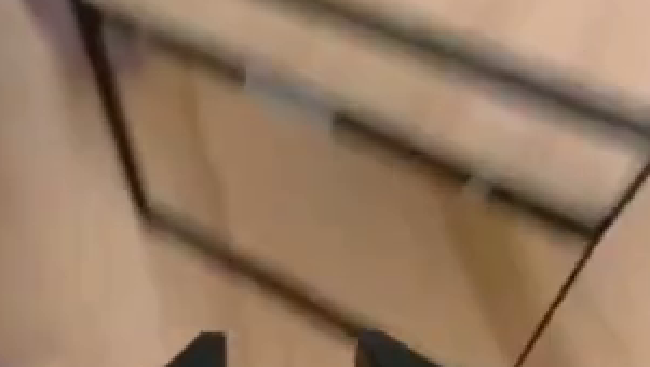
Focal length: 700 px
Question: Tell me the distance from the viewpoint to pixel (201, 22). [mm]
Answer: 231 mm

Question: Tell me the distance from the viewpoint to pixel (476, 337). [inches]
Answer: 12.8 in

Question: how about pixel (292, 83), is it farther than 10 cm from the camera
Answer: Yes

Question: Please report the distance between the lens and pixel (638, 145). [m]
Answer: 0.201 m

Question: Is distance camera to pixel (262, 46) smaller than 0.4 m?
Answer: Yes

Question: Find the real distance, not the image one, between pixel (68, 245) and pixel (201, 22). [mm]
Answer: 168 mm

